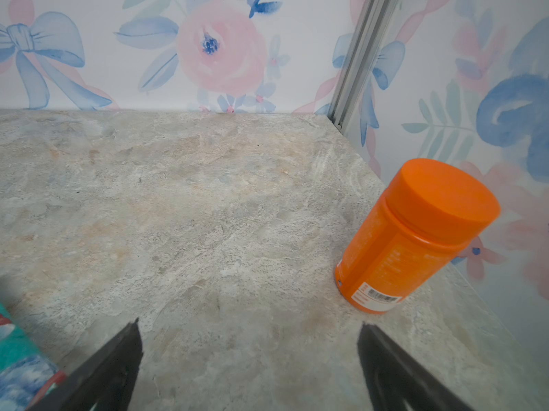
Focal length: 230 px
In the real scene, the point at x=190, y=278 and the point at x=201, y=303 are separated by 0.9 in, point to point.
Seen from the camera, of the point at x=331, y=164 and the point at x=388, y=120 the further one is the point at x=388, y=120.
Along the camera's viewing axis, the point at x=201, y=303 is 6.9 in out.
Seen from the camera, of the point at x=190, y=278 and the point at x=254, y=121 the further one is the point at x=254, y=121.
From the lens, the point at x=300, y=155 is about 13.3 in away.
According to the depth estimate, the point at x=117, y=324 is 6.0 in from the camera.
